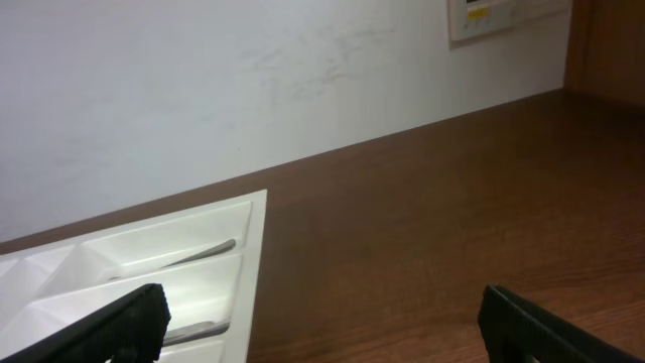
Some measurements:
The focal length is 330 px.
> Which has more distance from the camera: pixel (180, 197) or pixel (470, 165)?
pixel (180, 197)
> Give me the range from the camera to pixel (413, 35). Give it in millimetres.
approx. 552 mm
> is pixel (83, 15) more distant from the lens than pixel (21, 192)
no
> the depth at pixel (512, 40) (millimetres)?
approx. 576 mm
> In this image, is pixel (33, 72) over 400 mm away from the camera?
yes
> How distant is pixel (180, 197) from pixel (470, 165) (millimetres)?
approx. 499 mm
